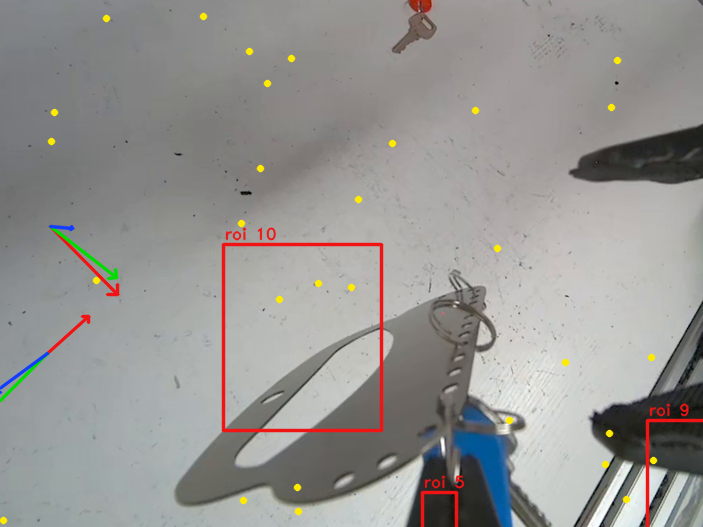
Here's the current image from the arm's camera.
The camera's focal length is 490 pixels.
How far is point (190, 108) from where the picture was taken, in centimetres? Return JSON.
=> {"value_cm": 40.5}
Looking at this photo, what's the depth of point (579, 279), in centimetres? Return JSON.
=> {"value_cm": 42.8}
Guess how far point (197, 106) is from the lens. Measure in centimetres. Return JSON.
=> {"value_cm": 40.6}
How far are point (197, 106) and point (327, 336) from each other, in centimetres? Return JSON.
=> {"value_cm": 19.6}
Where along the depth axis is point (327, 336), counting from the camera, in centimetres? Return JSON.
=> {"value_cm": 39.1}
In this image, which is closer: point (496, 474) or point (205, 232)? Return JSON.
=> {"value": "point (496, 474)"}
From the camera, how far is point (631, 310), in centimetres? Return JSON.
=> {"value_cm": 43.1}
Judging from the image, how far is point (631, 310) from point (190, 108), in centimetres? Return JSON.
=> {"value_cm": 41.6}
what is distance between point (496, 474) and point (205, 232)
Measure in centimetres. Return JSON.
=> {"value_cm": 32.4}
